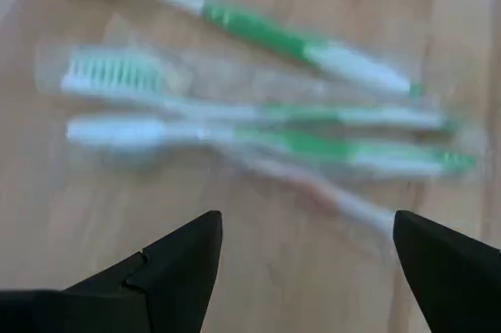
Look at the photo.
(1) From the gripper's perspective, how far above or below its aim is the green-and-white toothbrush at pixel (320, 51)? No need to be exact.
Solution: 5cm up
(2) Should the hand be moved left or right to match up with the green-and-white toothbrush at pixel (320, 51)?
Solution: right
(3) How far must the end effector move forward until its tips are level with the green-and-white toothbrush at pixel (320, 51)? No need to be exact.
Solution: 8cm
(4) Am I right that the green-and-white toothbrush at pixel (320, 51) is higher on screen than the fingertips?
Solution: yes
